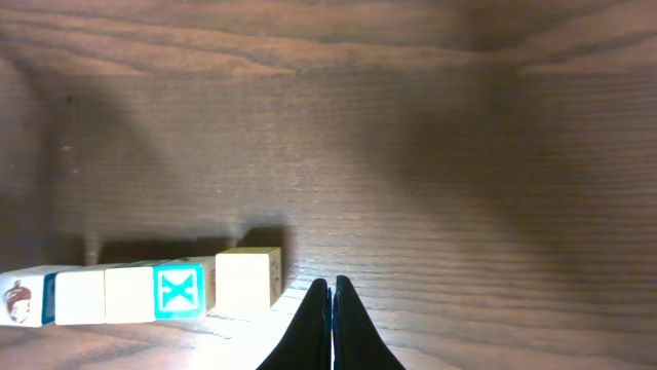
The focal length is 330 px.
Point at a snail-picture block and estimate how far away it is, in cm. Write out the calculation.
Pixel: (249, 286)
Opposite edges: (217, 280), (280, 280)
Size in pixels = 280 − 217 = 63 px
Physical size ≈ 3.6 cm
Distance = focal length × physical size / size in pixels = 330 × 3.6 / 63 = 18.9 cm
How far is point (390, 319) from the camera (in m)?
0.199
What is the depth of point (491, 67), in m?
0.203
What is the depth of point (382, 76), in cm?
20.9
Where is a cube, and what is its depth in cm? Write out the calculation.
Pixel: (183, 276)
Opposite edges: (154, 288), (214, 288)
Size in pixels = 214 − 154 = 60 px
Physical size ≈ 3.2 cm
Distance = focal length × physical size / size in pixels = 330 × 3.2 / 60 = 17.6 cm
